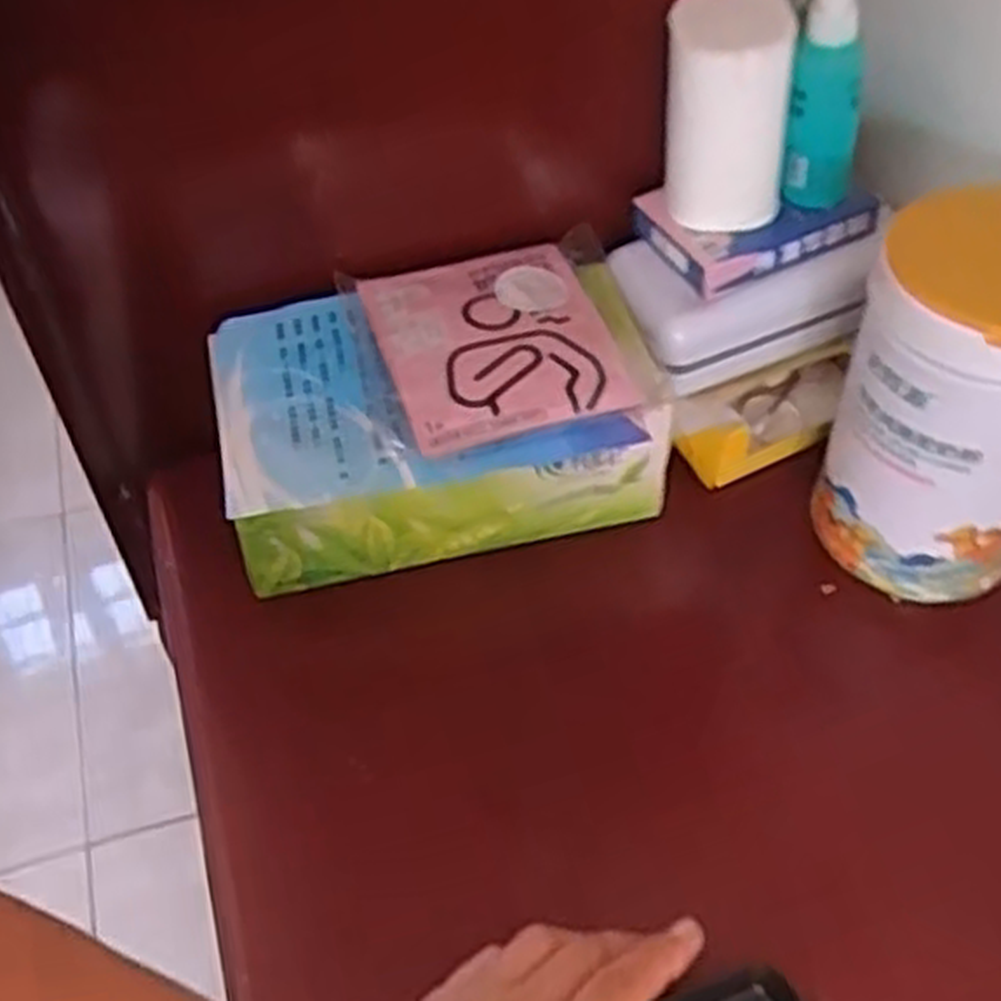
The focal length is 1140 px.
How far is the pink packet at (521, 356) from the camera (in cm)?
59.5
